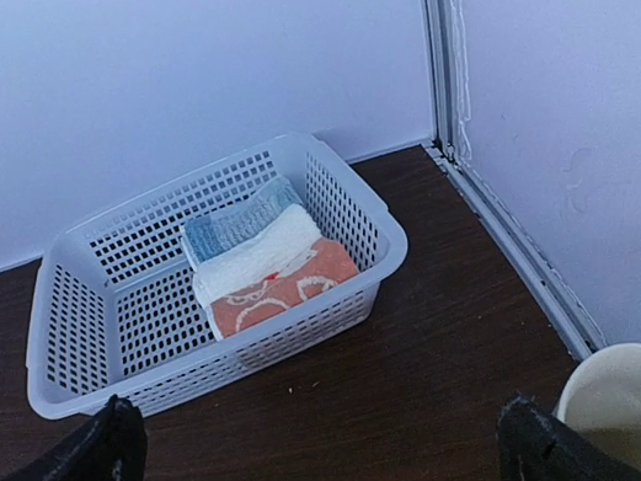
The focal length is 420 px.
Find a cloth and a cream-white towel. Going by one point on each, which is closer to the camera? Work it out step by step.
Cloth: pixel (324, 265), depth ~ 34.6 cm
Cream-white towel: pixel (263, 255), depth ~ 38.8 cm
Comparison: 34.6 < 38.8
Closer: cloth
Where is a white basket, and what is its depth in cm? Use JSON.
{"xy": [118, 326], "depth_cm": 43.9}
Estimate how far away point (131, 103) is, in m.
0.514
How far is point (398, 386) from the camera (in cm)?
33.2
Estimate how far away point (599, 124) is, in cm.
28.9
